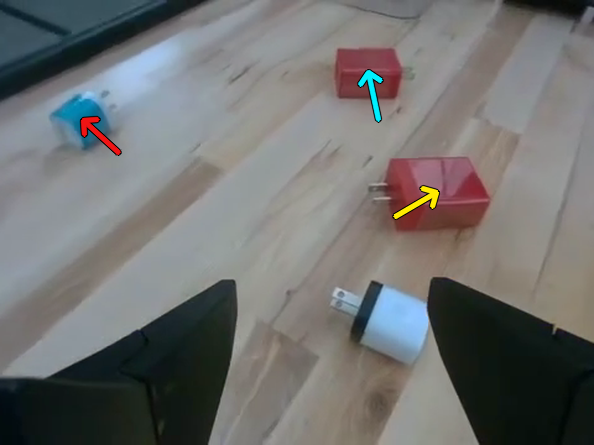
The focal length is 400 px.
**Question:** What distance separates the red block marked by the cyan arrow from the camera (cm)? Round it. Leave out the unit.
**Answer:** 35

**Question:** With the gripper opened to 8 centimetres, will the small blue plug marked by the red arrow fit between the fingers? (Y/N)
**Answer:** Y

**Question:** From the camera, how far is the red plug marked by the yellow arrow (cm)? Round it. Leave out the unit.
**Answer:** 26

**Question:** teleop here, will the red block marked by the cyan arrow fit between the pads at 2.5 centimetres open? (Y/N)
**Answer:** N

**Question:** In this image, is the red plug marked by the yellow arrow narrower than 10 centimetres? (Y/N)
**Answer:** Y

